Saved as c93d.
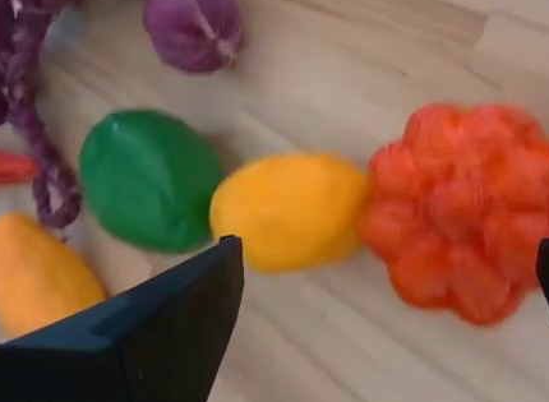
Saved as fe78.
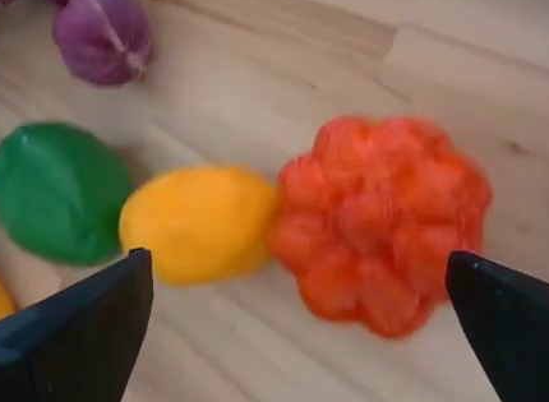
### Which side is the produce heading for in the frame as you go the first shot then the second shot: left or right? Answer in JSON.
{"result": "left"}

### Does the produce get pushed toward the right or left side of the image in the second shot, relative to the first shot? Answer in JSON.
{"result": "left"}

